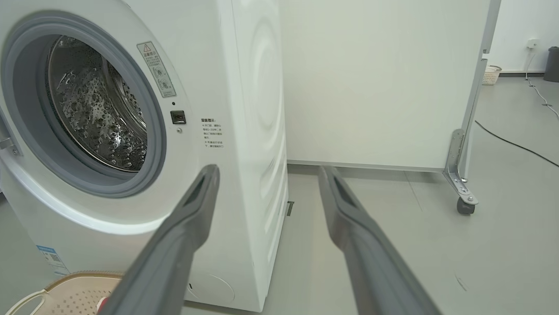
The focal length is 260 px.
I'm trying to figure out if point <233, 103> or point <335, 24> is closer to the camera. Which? point <233, 103>
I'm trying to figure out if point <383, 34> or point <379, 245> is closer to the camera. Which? point <379, 245>
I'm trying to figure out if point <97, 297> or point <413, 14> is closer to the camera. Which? point <97, 297>
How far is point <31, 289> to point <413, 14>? ~52.5 inches
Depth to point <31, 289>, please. ~23.4 inches
